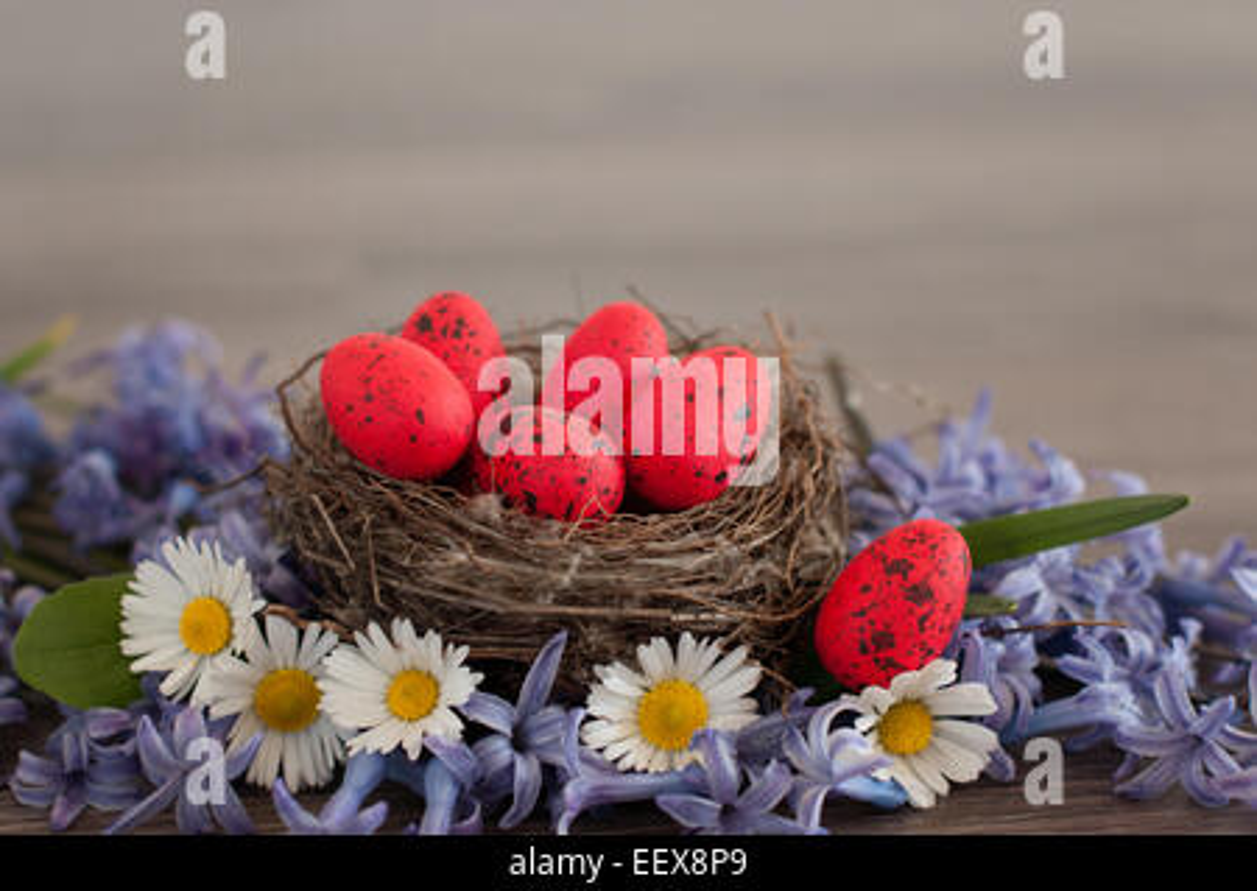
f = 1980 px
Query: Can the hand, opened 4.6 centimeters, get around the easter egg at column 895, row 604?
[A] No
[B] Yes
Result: B
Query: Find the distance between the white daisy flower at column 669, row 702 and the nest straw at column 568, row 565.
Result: 2.8 centimeters.
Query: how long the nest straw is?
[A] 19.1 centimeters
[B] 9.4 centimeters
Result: B
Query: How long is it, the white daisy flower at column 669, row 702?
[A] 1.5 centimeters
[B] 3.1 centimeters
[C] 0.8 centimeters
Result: B
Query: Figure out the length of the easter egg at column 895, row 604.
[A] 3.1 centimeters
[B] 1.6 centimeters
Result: A
